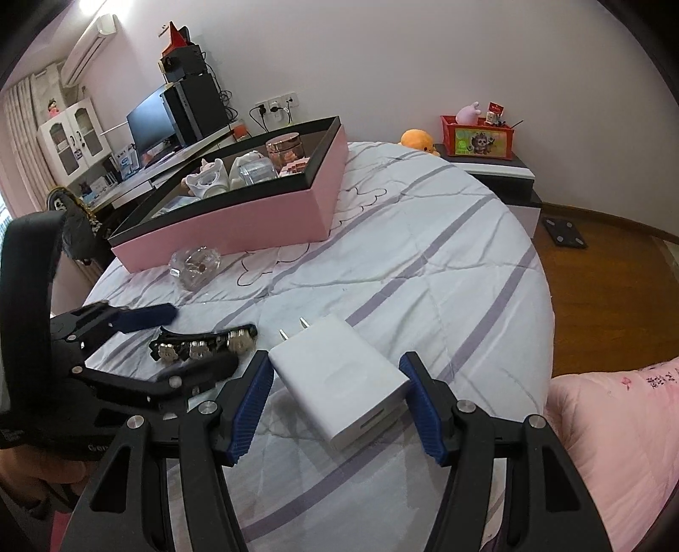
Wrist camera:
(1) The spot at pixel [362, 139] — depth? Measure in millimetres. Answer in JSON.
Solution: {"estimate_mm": 1232}
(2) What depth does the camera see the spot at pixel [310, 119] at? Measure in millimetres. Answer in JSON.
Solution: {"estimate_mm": 1201}
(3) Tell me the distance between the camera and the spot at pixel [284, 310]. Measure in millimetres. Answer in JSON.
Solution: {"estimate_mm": 165}
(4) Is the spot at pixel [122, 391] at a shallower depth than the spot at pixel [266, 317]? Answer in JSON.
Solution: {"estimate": true}
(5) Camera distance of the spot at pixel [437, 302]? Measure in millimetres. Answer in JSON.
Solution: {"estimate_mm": 140}
